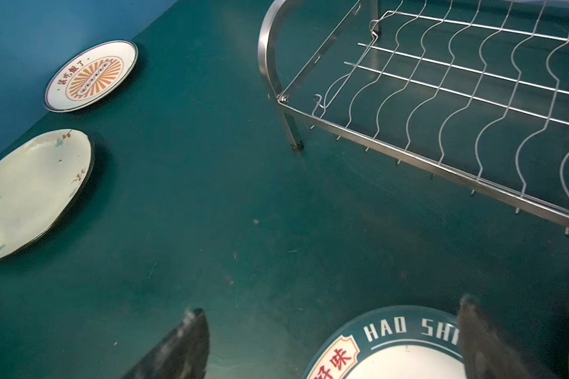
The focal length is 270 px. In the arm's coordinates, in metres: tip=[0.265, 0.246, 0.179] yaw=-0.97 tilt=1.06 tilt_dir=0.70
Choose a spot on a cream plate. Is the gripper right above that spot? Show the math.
Cream plate: pixel (384, 376)
Spot straight below the gripper: (357, 348)
Error right in the image ≈ 0.019 m
Error up in the image ≈ -0.018 m
Image right, in the arm's axes = (cos(yaw), sin(yaw)) = (cos(-0.97), sin(-0.97)) = (0.565, -0.825)
Image up, in the arm's axes = (-sin(yaw), cos(yaw)) = (0.825, 0.565)
Move = error right × image right + error up × image up = 0.019 × (0.565, -0.825) + (-0.018) × (0.825, 0.565) = (-0.004, -0.026) m
Target = tip + move = (0.265, 0.246) + (-0.004, -0.026) = (0.261, 0.220) m
Distance to move = √((-0.004)² + (-0.026)²) = 0.026 m
Lined up (within 0.02 m)? 0.026 ≥ 0.02, so no
